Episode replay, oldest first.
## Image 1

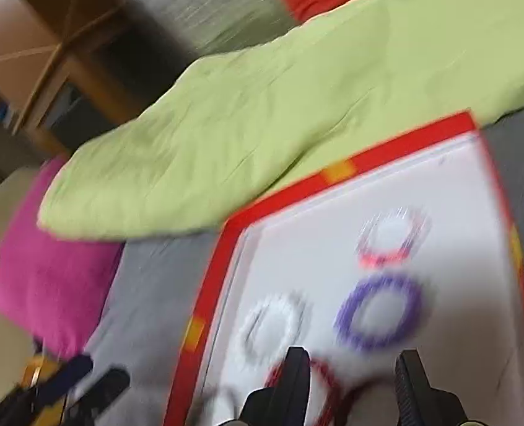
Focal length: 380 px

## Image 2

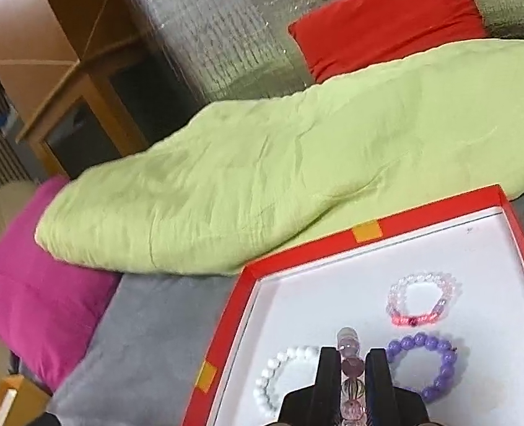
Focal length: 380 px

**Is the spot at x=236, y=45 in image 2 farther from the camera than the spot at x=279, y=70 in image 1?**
yes

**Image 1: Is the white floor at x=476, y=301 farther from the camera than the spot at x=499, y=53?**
no

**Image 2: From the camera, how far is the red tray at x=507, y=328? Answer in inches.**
7.8 inches

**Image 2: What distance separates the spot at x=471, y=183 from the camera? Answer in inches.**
12.0 inches

